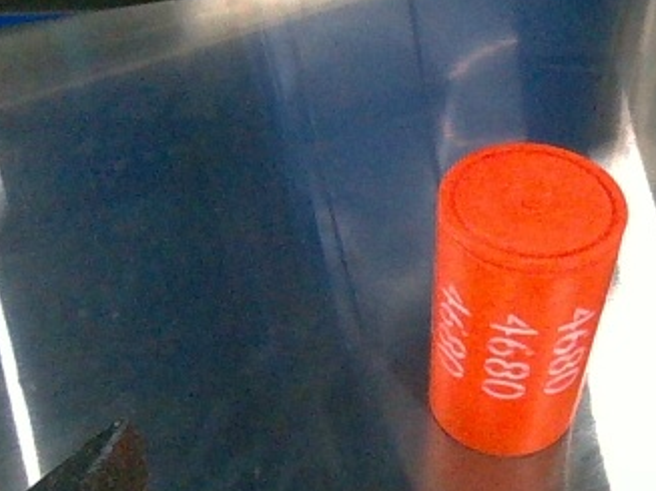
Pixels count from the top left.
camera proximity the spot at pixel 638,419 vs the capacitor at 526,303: the capacitor at 526,303
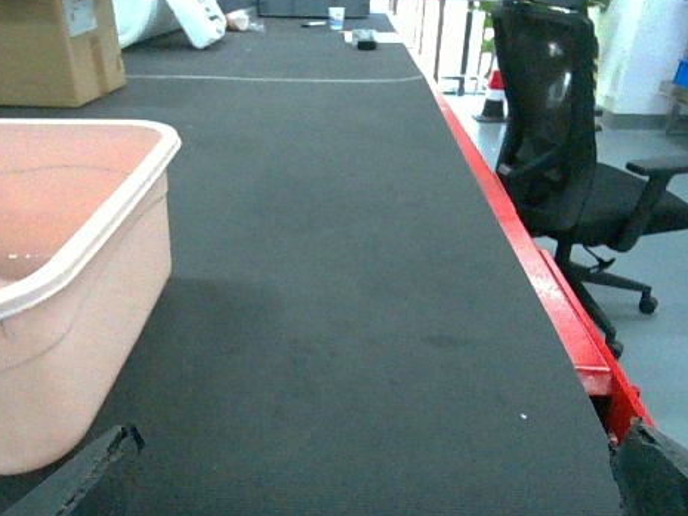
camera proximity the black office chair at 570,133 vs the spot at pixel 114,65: the spot at pixel 114,65
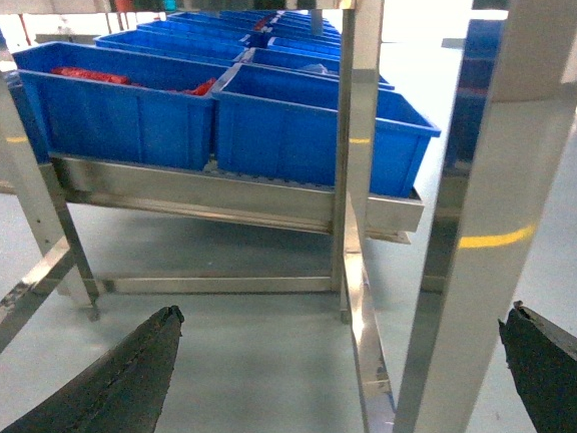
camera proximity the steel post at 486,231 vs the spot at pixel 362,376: the steel post at 486,231
